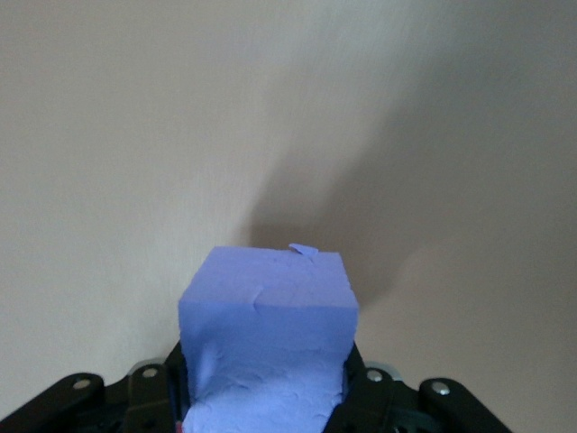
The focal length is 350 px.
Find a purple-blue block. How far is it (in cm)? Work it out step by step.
Position in the image: (269, 316)
Edges: (181, 339), (352, 339)
Apparent span = 352 − 181 = 171 px
Real span ≈ 5.9 cm
Depth = focal length × real span / apparent span = 350 × 5.9 / 171 = 12.1 cm
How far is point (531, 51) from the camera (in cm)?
18.2
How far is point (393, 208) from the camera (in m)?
0.20
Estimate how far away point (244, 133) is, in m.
0.20
